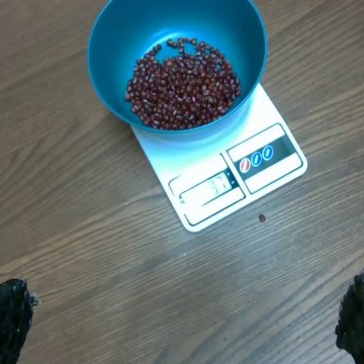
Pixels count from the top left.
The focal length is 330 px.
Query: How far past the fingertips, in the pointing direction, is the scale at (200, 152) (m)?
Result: 0.270 m
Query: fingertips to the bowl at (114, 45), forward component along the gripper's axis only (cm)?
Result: 30.0 cm
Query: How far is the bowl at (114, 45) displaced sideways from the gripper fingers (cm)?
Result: left 8.1 cm
